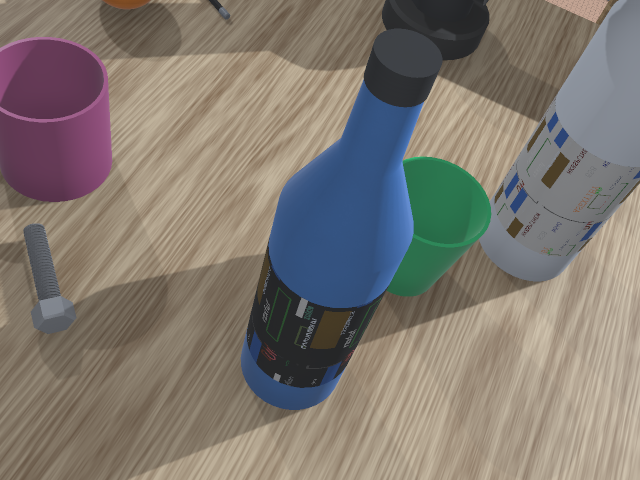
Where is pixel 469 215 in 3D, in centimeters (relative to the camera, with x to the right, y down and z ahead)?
(11.7, -1.9, 57.3)

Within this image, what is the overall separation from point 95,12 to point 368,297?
47.7 centimetres

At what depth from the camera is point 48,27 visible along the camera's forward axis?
2.287 ft

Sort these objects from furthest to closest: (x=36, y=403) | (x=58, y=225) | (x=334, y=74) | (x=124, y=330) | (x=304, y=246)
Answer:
1. (x=334, y=74)
2. (x=58, y=225)
3. (x=124, y=330)
4. (x=36, y=403)
5. (x=304, y=246)

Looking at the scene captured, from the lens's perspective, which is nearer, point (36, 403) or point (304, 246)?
point (304, 246)

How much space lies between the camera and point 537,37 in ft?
2.762

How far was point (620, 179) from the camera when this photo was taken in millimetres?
524

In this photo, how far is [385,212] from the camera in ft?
1.188

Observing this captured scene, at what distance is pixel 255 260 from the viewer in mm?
593

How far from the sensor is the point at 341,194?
0.355m

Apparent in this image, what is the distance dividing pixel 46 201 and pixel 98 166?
0.050 metres

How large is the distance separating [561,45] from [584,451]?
48.7 cm

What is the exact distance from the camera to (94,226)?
0.581 meters

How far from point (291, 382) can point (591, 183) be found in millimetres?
259

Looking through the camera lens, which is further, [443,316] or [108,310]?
[443,316]

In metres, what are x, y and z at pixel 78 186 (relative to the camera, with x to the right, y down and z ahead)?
(-0.193, -0.043, 0.582)

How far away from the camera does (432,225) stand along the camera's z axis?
611 mm

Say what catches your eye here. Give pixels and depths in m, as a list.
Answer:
- cup (439,219): 0.603 m
